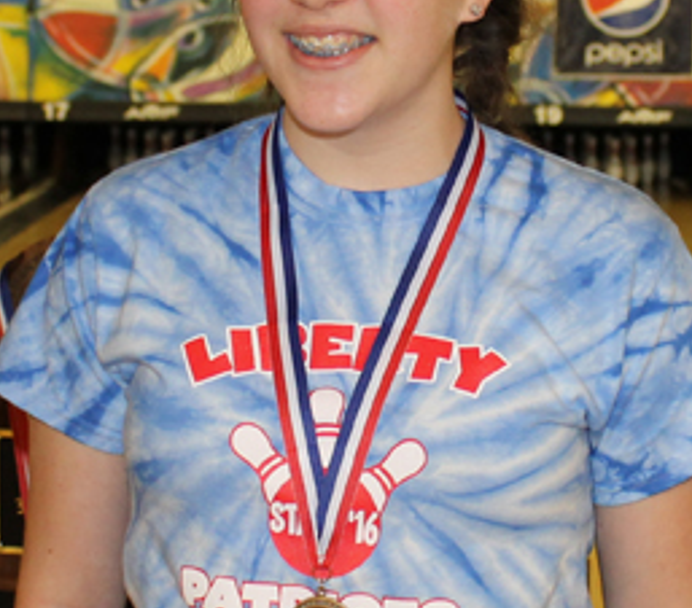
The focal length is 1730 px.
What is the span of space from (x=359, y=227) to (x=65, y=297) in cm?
19

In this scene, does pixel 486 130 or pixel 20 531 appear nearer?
pixel 486 130

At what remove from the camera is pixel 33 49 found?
7.74 metres

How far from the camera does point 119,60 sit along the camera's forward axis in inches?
304

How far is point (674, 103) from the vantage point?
7624 mm

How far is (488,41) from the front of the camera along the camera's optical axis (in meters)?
1.29

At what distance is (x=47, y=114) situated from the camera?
25.4 ft

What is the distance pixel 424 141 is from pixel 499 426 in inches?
7.7

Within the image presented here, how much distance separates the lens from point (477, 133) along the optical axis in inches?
44.5

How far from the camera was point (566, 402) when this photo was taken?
103 cm

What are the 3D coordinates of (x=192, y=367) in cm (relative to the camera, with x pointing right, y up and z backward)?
(-9, -4, -104)

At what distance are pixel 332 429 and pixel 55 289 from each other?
214 mm

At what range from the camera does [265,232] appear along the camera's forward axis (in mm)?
1071

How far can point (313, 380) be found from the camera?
41.1 inches

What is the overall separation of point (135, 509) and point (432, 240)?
25 centimetres

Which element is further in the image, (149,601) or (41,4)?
(41,4)

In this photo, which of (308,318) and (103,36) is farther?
(103,36)

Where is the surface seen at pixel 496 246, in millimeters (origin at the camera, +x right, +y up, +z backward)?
(93, 36, -1063)

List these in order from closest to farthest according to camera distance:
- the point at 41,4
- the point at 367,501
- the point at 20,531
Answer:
the point at 367,501
the point at 20,531
the point at 41,4

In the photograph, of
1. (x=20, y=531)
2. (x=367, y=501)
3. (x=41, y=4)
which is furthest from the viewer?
(x=41, y=4)

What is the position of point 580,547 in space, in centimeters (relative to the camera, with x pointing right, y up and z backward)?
(14, -15, -108)

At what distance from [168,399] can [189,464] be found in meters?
0.04

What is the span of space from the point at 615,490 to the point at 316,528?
0.63 feet
